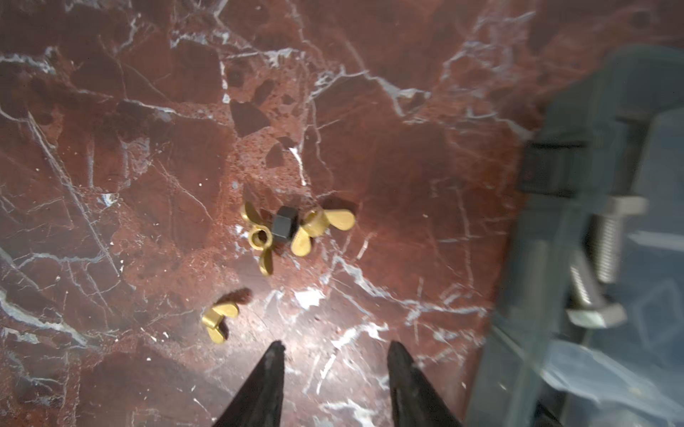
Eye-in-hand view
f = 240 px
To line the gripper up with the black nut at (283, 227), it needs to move three centimetres to the left.
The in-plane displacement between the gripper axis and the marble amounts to twelve centimetres to the left and seven centimetres up.
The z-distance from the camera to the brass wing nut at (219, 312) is seventeen centimetres.
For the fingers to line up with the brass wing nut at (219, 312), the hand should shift nine centimetres to the left.
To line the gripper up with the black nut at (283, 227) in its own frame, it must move one centimetre up.
